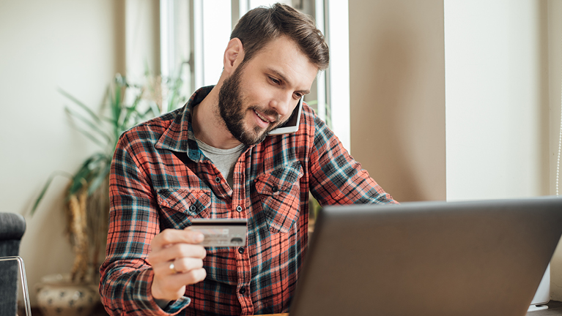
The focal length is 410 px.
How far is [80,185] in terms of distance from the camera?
2900 millimetres

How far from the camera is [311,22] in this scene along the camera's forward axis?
3.61 ft

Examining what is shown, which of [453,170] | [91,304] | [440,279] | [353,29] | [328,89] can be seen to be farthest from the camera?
[91,304]

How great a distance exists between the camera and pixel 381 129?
1234mm

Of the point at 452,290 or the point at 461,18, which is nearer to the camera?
the point at 452,290

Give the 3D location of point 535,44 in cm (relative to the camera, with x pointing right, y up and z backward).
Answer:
(66, 30, -106)

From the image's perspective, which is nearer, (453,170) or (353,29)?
(453,170)

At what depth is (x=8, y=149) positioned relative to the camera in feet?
9.60

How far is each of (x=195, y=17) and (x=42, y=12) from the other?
112 centimetres

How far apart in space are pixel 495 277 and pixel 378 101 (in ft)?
2.52

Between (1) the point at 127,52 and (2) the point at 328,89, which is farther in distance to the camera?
(1) the point at 127,52

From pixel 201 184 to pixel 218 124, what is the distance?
182 mm

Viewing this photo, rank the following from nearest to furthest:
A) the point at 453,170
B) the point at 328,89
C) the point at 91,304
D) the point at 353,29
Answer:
the point at 453,170, the point at 353,29, the point at 328,89, the point at 91,304

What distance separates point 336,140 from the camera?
1.23 metres

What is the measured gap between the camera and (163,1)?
333 cm

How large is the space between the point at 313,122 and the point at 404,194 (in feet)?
1.10

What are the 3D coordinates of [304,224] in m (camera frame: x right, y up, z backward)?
(0.07, -0.20, -1.21)

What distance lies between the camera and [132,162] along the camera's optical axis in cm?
104

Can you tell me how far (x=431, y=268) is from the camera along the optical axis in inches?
19.9

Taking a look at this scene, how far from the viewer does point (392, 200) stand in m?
1.06

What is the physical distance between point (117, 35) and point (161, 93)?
747mm

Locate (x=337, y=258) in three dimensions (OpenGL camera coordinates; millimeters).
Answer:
(65, -116, -471)

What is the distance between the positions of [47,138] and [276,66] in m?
2.65
